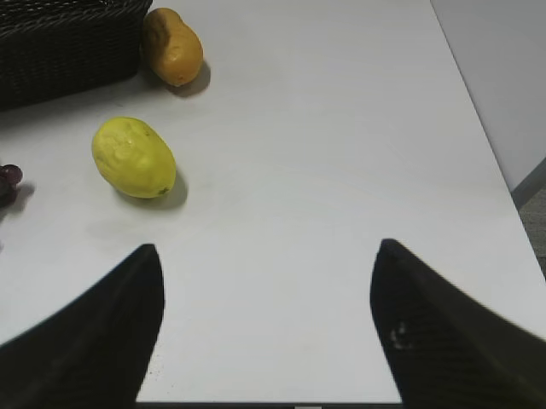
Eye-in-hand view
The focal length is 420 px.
Relative to the camera, the spot at pixel (368, 245) sits at a depth of 39.0 cm.
The Euclidean distance from the spot at pixel (523, 311) to the spot at pixel (368, 245) measures 13.5 cm.
The Euclidean distance from the spot at pixel (215, 264) to the spot at pixel (3, 67) measures 30.5 cm.
